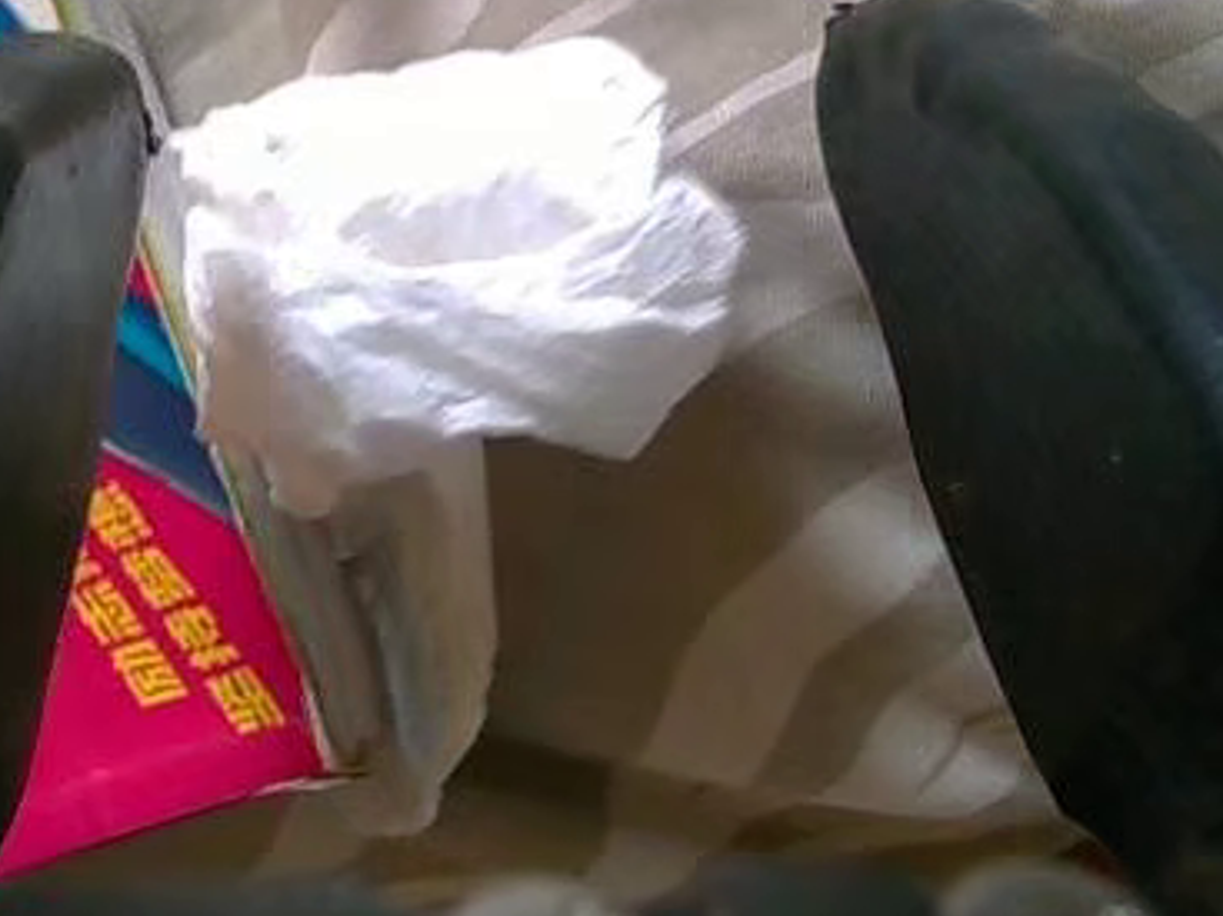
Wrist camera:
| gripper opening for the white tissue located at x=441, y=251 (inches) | 1.2 |
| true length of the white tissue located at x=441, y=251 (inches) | 1.7 |
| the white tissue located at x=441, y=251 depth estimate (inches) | 3.9 |
